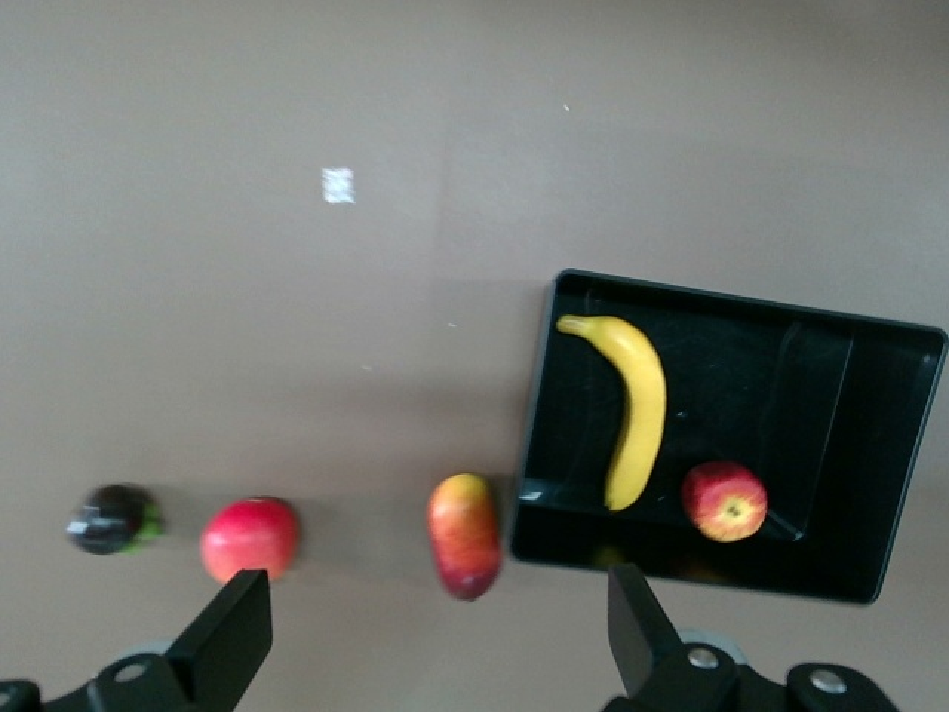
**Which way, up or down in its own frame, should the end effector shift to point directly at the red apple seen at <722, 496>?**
down

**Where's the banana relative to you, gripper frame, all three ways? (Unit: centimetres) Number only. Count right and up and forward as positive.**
[12.8, 5.4, 34.4]

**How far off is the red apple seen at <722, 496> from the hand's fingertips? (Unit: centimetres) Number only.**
41.3

